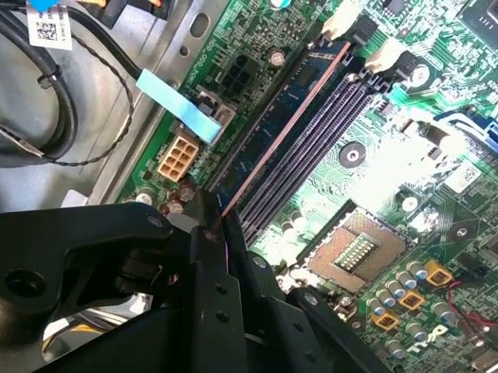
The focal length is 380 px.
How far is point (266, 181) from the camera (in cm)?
16.7
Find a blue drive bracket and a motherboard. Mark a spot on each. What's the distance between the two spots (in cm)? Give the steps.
Blue drive bracket: at (164, 95), depth ≈ 13.9 cm
Motherboard: at (354, 156), depth ≈ 16.7 cm
Offset across the image ≈ 8.4 cm
Depth offset = 16.7 − 13.9 = 2.8 cm
Total distance = √(offset across the image² + depth offset²) = √(8.4² + 2.8²) = 8.9 cm
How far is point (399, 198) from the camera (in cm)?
17.7
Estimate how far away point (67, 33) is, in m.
0.12
